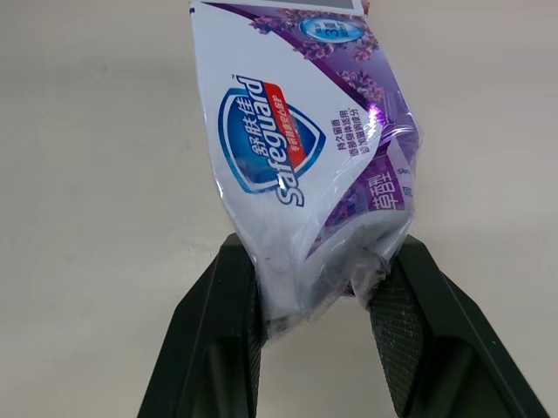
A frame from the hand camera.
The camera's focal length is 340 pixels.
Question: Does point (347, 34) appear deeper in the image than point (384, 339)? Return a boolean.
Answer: True

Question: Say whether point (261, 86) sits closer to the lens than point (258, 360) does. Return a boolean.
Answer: False

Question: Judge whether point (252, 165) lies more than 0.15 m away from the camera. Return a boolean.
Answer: False

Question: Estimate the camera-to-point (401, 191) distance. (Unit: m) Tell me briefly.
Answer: The depth of point (401, 191) is 0.075 m.

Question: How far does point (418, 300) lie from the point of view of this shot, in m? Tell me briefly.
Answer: Looking through the camera, point (418, 300) is about 0.063 m away.

